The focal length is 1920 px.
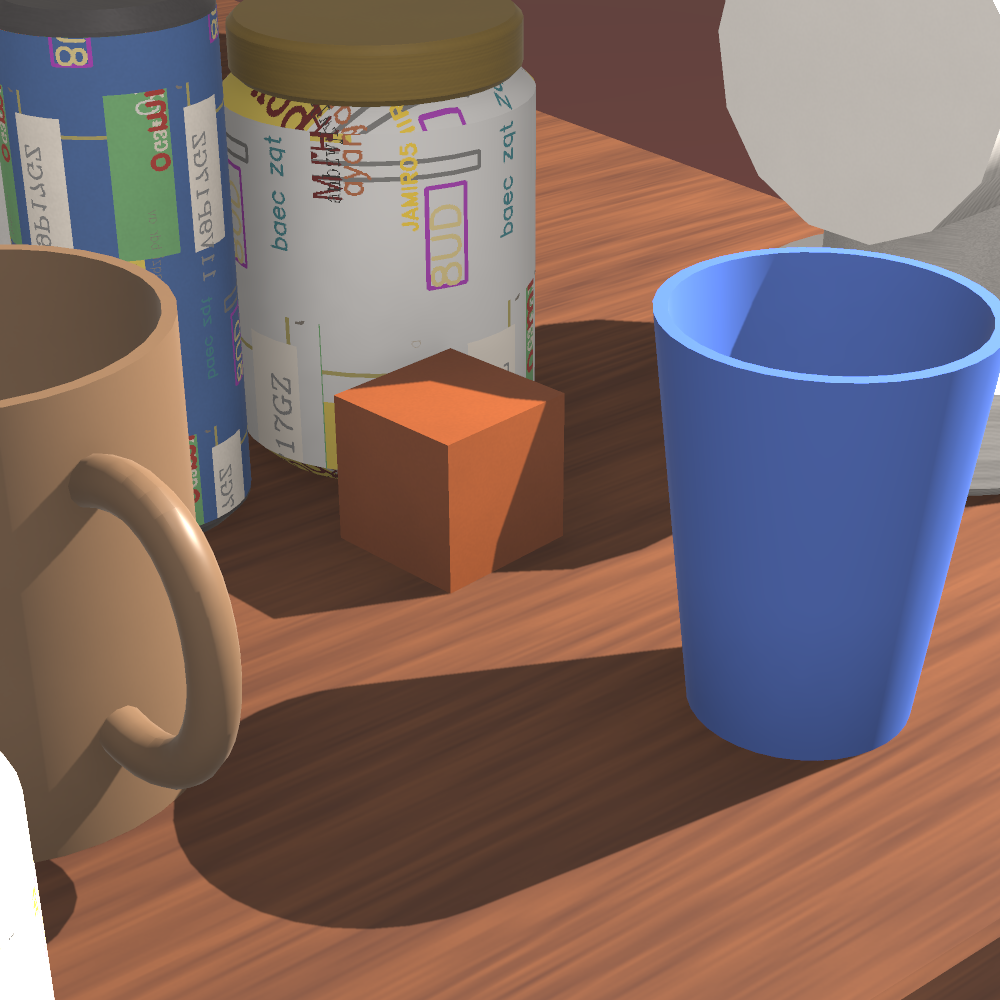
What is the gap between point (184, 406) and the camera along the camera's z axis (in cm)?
37.1

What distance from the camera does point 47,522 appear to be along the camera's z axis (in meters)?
0.340

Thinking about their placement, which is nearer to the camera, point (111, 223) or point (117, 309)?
point (117, 309)

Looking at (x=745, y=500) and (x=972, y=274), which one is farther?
(x=972, y=274)

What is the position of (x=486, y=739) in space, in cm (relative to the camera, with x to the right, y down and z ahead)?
(-0.3, 5.1, 40.6)

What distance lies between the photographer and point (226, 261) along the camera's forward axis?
0.462 m

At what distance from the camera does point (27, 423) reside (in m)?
0.331

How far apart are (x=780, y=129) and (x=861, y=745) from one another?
0.577 ft

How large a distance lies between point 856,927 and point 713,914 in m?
0.026

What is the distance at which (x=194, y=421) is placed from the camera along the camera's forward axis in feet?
1.531

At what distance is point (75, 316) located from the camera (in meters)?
0.398

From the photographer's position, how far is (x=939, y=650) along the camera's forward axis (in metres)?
0.436

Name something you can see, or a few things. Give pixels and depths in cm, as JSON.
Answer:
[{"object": "cup", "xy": [817, 483], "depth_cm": 36.0}, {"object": "block", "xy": [450, 467], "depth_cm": 44.4}]

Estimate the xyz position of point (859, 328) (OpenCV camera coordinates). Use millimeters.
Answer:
(77, -37, 409)

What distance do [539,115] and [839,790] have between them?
47.2 cm

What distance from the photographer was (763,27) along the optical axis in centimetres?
48.9

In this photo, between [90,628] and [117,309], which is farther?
[117,309]

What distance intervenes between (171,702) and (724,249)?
0.343 m
